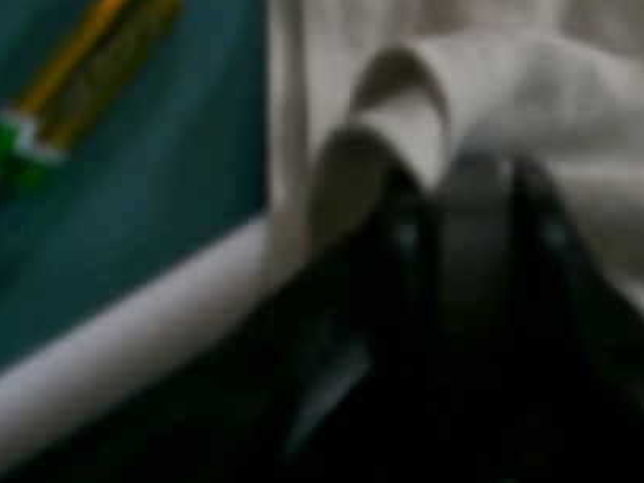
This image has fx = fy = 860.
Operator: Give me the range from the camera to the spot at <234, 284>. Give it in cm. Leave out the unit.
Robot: 17.6
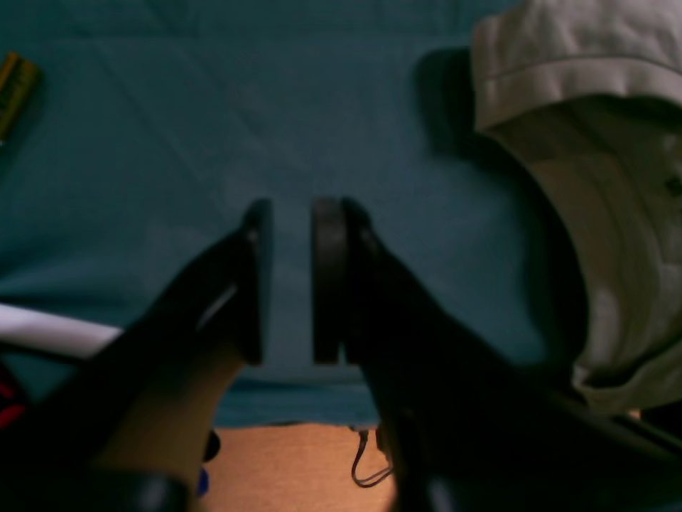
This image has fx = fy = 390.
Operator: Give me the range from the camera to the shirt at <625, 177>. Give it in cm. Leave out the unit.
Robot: 19.4
